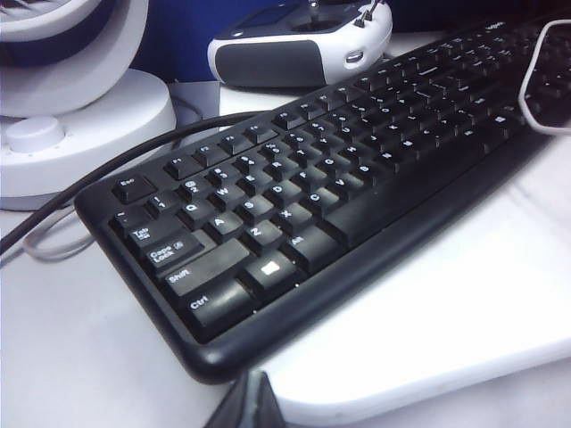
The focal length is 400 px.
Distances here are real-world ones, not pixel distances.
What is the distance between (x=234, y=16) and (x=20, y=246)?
361mm

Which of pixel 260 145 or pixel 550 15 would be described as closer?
pixel 260 145

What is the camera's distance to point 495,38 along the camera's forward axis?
1.228ft

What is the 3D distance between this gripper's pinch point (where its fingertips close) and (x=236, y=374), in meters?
0.068

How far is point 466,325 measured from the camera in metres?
0.177

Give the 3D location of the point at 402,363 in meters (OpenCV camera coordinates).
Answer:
(0.044, 0.060, 0.165)

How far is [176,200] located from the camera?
0.221m

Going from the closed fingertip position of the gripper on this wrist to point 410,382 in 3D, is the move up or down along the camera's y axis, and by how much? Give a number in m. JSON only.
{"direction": "down", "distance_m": 0.028}

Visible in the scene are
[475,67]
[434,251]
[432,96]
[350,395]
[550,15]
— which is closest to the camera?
[350,395]

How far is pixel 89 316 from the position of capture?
0.849ft

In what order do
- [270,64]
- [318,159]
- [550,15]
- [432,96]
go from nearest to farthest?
[318,159], [432,96], [270,64], [550,15]

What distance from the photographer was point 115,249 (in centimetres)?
20.0

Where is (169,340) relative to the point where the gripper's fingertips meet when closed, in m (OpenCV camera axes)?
(-0.040, 0.012, 0.068)

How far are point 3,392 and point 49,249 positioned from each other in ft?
0.394

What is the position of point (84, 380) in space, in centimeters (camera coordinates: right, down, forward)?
(-11.6, 9.2, 22.6)

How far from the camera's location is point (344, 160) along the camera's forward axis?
237 millimetres

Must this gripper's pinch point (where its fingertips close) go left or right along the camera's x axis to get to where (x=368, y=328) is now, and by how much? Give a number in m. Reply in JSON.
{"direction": "right", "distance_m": 0.042}

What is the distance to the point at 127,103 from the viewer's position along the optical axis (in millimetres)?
394

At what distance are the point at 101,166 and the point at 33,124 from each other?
7.5cm

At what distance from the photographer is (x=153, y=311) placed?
17.2cm

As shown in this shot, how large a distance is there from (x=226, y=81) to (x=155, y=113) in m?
0.074

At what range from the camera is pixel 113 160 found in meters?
0.330

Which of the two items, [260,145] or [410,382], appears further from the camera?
[260,145]

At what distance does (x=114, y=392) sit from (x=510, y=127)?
28.1cm

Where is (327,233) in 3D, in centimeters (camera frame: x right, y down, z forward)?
(1.7, 0.9, 19.3)

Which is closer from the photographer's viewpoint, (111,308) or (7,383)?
(7,383)

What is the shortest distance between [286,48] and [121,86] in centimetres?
18.6
